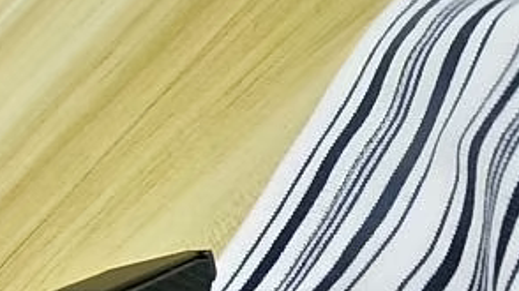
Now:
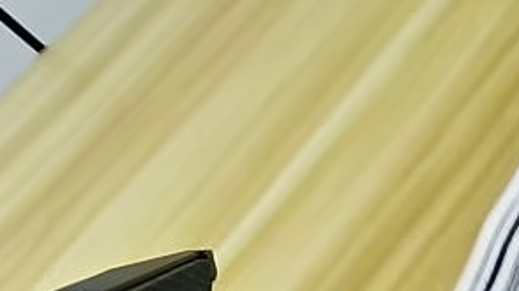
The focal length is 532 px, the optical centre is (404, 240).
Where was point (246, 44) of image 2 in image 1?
out of view
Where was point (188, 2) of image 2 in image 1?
out of view
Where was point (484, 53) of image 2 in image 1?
out of view
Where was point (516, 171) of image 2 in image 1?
out of view
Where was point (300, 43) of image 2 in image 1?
out of view
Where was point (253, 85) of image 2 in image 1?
out of view
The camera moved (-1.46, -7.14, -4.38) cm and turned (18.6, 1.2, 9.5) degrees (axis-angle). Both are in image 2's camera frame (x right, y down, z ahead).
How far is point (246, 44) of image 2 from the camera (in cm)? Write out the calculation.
In image 1: out of view, so can't triangulate
Estimated depth ≈ 39.9 cm
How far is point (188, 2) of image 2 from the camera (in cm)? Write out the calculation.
In image 1: out of view, so can't triangulate
Estimated depth ≈ 49.9 cm
